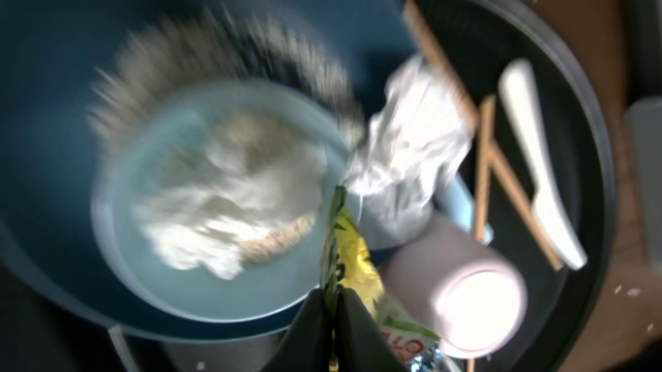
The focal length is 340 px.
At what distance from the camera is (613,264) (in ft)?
0.967

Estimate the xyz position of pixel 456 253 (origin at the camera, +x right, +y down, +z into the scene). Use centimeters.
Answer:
(6.2, 3.4, 17.0)

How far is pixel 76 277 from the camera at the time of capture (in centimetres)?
14.6

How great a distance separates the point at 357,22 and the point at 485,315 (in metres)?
0.162

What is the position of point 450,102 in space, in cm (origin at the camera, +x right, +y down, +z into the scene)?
(5.8, -4.2, 16.8)

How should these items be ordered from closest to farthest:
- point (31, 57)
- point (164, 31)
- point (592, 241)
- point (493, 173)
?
point (31, 57) < point (164, 31) < point (493, 173) < point (592, 241)

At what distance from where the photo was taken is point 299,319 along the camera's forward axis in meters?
0.073

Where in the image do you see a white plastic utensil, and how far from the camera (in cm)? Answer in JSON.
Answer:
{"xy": [537, 196], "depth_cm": 25.4}

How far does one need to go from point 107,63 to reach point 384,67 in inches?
5.34

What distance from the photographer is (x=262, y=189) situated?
0.180 meters

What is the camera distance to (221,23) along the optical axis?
171 mm

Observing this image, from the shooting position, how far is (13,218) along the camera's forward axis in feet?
0.433

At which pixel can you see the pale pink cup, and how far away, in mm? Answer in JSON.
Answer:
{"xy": [464, 295], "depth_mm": 160}

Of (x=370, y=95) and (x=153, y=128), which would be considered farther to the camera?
(x=370, y=95)

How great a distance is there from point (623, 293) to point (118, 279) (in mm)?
397

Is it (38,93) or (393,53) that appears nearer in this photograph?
(38,93)

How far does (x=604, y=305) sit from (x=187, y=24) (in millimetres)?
392

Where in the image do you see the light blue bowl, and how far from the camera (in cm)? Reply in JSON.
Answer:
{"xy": [133, 258], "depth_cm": 16.2}

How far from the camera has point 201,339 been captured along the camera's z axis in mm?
164

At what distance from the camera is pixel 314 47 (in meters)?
0.188

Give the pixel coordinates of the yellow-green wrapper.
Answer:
(350, 258)
